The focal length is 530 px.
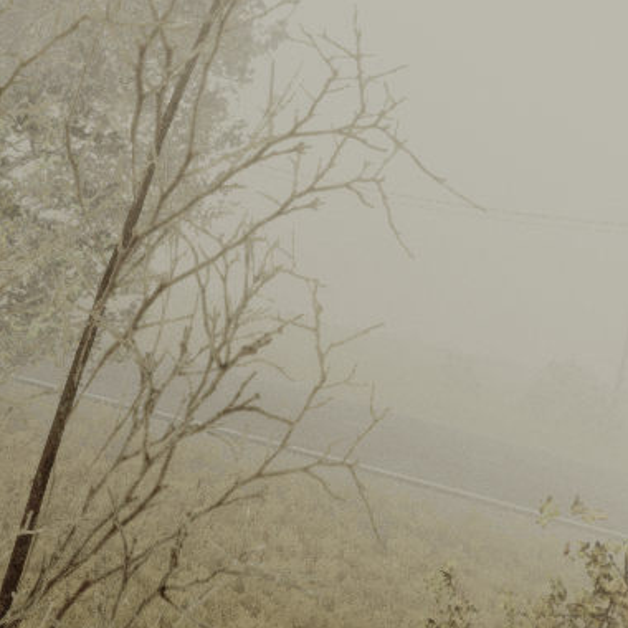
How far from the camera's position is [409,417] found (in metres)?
24.7

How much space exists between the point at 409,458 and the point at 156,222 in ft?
56.4

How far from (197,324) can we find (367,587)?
80.7ft

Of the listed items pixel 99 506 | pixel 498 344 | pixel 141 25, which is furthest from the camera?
pixel 498 344

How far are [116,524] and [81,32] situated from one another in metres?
10.2

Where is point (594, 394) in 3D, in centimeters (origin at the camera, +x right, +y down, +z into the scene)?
(1517, 424, 2828)

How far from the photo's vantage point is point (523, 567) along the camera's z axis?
13.5 meters

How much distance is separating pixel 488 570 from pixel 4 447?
12711 millimetres

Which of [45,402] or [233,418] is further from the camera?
[233,418]

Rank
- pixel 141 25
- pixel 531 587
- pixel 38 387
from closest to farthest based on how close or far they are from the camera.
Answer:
pixel 141 25
pixel 531 587
pixel 38 387

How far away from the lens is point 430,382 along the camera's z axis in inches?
1287

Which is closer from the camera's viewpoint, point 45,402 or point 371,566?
point 371,566

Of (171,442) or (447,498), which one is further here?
(447,498)

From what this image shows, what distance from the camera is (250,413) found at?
2024cm

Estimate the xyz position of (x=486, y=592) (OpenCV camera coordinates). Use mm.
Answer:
(3985, 6287, 12575)

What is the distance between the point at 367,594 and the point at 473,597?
8.41 ft

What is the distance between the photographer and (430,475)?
1840 cm

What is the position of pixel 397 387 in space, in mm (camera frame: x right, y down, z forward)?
(4750, 3992, 29939)

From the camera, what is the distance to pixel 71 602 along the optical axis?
4024 mm

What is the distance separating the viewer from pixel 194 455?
51.7 feet
